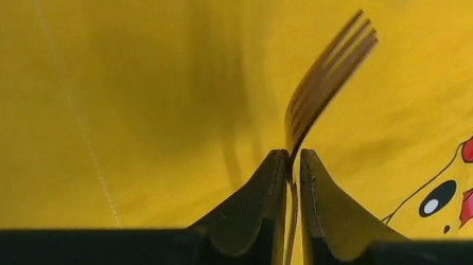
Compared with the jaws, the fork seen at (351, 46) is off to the right.
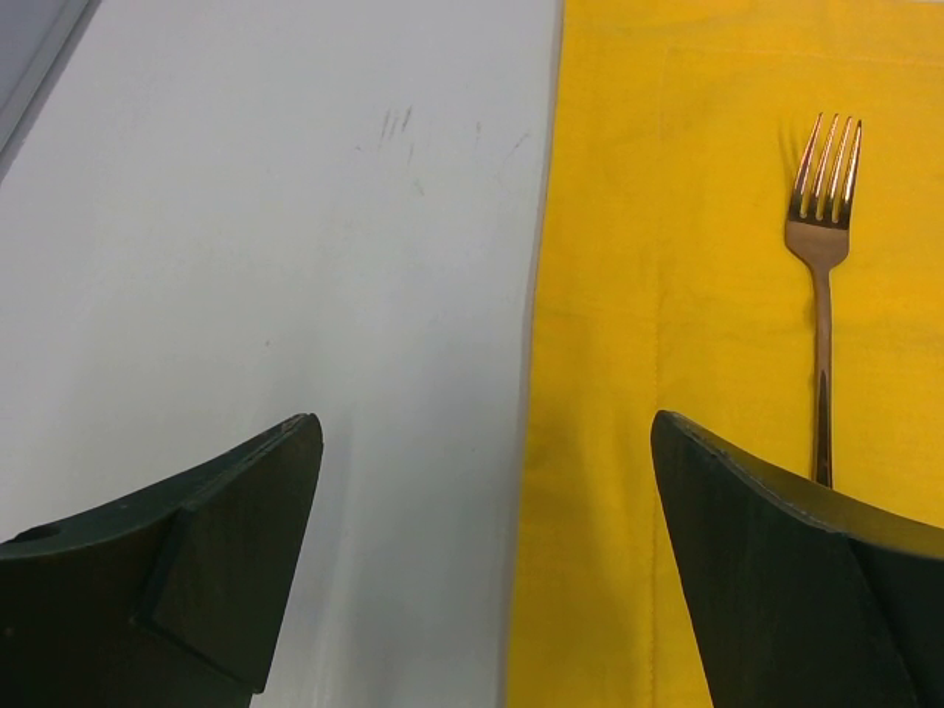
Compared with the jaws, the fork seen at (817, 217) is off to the right.
